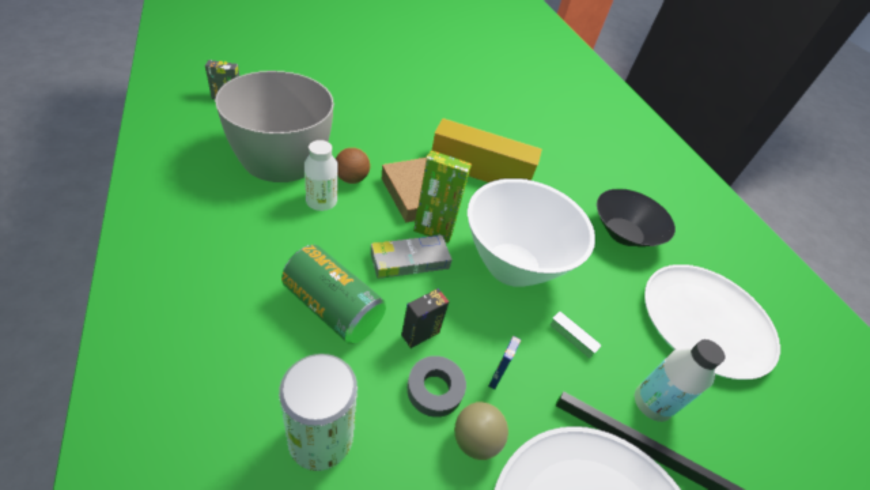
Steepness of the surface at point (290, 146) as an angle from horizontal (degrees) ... 85
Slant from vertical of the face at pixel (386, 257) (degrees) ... 90
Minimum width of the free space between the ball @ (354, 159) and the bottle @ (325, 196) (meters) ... 0.018
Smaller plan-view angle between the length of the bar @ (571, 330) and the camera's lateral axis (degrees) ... 45
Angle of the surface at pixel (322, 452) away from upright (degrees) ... 0
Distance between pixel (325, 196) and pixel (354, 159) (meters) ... 0.075
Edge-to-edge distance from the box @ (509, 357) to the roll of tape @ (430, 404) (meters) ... 0.031
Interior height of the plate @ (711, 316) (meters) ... 0.015
